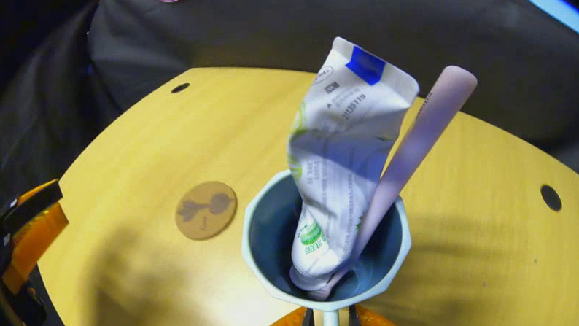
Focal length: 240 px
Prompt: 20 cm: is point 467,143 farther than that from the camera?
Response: yes

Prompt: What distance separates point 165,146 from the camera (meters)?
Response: Maybe 0.389 m.

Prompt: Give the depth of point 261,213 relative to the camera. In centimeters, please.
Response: Estimated at 11.3 cm.

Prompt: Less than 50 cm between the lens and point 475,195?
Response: yes

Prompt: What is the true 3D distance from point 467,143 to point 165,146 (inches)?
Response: Roughly 19.9 in in a straight line.

